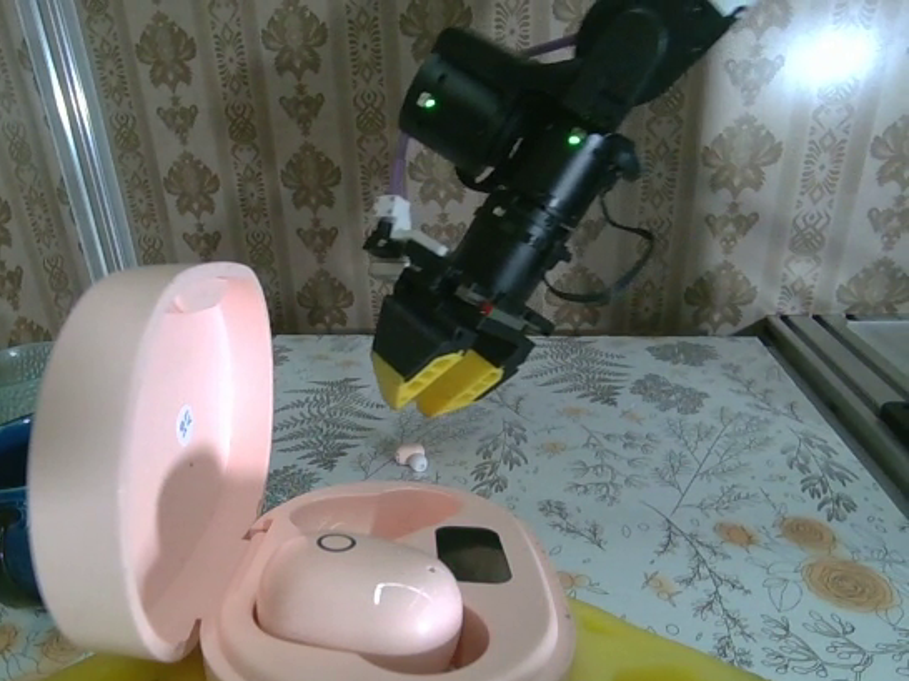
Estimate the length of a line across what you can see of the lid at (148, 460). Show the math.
Actual size ≈ 3.8 cm
Edge pixels: (121, 652), (176, 267)
Size in pixels = √((176 - 121)² + (652 - 267)²) = 389 px
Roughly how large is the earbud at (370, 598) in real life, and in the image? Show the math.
Actual size ≈ 2.1 cm
Edge pixels: (263, 570), (462, 623)
Size in pixels = √((462 - 263)² + (623 - 570)²) = 206 px
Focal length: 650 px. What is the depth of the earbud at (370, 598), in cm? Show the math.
Distance = focal length · actual size / size in pixels = 650 · 2.1 / 206 = 6.6 cm
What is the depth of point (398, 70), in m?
0.63
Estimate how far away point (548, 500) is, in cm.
40.6
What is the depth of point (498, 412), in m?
0.52
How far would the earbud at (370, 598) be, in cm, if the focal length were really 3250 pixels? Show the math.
Distance = focal length · actual size / size in pixels = 3250 · 2.1 / 206 = 33.1 cm
